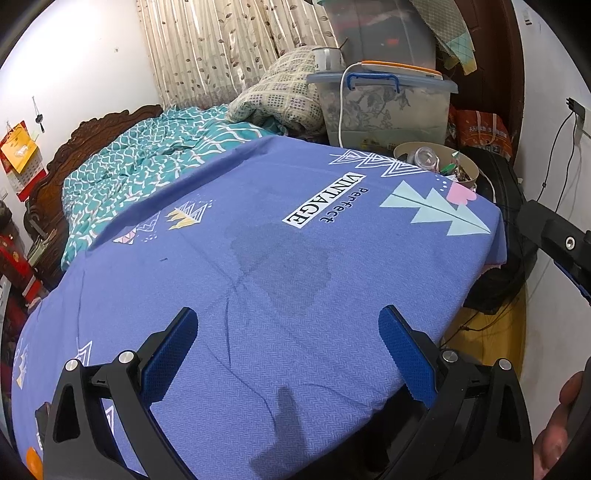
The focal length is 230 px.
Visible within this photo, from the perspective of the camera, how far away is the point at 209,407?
0.153m

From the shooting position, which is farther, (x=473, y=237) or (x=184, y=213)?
(x=184, y=213)

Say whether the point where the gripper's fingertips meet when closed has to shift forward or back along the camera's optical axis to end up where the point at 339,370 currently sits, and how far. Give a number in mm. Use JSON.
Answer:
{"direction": "forward", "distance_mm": 31}

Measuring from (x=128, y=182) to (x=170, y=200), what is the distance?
0.653 m

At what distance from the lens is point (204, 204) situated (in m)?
0.432

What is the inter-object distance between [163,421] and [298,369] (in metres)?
0.143

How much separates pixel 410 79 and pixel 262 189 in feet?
1.619

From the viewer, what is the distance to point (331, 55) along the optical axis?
47.7cm

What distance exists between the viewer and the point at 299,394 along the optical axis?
0.153 meters

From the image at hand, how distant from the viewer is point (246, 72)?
1275mm

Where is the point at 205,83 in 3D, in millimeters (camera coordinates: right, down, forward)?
(-704, -1383, 1441)

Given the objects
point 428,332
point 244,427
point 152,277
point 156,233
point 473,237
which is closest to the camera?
point 244,427

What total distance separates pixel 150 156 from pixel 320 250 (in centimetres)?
128.0

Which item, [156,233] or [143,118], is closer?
[156,233]

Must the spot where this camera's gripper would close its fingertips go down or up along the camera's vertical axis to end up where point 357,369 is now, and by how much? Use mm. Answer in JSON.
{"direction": "down", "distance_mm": 63}

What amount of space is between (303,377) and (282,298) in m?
0.084

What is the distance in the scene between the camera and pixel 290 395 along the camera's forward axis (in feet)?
0.506

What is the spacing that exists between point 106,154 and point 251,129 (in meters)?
1.573

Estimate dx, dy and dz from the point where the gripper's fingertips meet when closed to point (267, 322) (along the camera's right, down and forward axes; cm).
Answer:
(-2.1, 3.6, 7.9)

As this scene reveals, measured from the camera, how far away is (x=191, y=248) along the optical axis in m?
0.324

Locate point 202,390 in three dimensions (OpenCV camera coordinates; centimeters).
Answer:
(-7.9, 12.9, 16.5)

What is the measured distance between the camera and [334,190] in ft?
1.163

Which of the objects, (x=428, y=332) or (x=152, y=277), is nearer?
(x=428, y=332)

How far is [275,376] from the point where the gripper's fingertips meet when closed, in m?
0.083

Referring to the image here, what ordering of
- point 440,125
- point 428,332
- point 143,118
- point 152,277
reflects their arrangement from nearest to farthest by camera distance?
1. point 428,332
2. point 152,277
3. point 440,125
4. point 143,118

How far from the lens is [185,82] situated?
1.527 m

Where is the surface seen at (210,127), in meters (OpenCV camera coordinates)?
(-0.403, -0.618, 0.991)
